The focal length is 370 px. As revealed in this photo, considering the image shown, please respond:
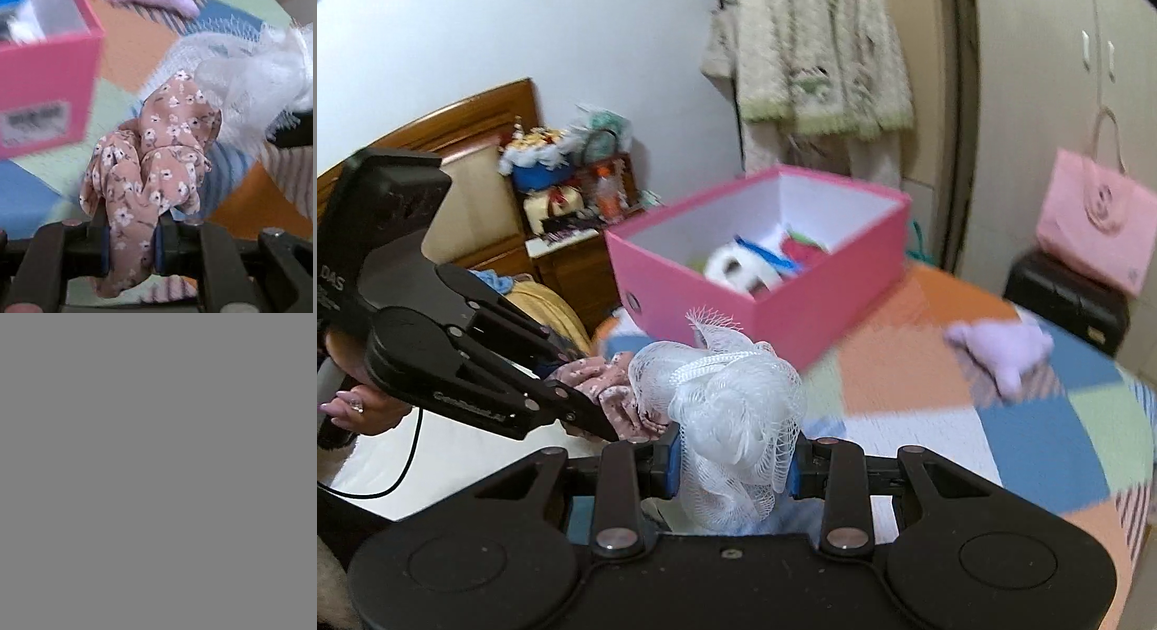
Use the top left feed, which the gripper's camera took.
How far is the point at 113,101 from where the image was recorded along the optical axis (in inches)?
12.72

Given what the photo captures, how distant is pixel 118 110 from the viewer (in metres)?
0.32

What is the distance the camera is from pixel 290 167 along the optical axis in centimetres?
33.2

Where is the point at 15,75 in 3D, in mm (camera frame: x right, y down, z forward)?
(-80, -46, 196)

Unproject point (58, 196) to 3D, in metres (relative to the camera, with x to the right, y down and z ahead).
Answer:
(-0.070, 0.029, 0.256)

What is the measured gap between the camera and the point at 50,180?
0.26 metres

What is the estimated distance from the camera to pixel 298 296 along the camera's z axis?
6.8 cm

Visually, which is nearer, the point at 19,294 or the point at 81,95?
the point at 19,294

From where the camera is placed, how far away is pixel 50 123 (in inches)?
9.76

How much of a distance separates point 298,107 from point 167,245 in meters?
0.10

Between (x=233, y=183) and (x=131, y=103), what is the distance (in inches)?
4.47

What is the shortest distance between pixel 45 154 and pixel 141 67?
5.55 inches

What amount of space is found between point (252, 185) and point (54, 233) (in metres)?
0.24

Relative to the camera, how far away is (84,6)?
0.22 m

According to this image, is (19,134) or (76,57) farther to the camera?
(19,134)

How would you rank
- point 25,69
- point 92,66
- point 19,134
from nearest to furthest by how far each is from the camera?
point 25,69
point 92,66
point 19,134

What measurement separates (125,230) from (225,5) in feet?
1.42

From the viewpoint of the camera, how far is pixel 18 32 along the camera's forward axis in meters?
0.28

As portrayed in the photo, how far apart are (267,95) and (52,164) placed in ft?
0.57

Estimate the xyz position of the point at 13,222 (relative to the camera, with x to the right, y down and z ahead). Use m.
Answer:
(-0.096, 0.046, 0.236)

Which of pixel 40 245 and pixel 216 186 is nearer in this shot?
pixel 40 245

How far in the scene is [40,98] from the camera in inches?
8.71

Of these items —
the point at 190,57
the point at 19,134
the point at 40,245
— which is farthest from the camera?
the point at 190,57
